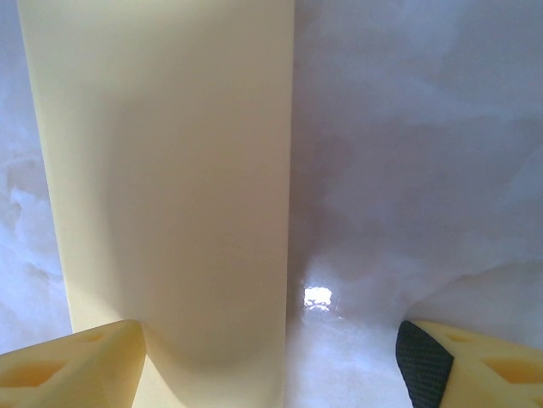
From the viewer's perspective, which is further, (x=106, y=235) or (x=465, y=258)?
(x=106, y=235)

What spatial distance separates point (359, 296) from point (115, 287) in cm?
7.9

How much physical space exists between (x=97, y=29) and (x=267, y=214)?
0.219ft

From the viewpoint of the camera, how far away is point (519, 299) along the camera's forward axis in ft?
0.267

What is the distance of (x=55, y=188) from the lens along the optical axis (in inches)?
4.31

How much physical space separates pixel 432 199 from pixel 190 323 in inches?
3.15

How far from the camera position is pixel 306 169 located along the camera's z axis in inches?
3.40

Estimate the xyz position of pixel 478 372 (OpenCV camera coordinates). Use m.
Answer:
(0.039, 0.032, 0.063)

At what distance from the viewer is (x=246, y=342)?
10.4cm

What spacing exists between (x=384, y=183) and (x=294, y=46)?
0.128ft

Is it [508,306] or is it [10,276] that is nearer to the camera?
[508,306]

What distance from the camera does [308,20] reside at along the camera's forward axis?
0.253 feet

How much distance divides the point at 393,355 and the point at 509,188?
54 mm

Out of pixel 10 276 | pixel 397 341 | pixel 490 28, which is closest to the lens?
pixel 490 28

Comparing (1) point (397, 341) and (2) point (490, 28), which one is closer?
(2) point (490, 28)

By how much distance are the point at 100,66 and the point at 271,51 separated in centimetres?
4.8

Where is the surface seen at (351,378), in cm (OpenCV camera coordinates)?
(2.4, 5.2, 10.0)

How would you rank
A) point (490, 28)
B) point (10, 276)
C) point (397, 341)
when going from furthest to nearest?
point (10, 276) → point (397, 341) → point (490, 28)

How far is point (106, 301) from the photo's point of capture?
0.378 ft

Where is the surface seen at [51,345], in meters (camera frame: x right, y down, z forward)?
(-0.049, 0.031, 0.074)

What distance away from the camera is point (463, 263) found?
83 millimetres

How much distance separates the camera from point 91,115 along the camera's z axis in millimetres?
97

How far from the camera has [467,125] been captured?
0.244ft
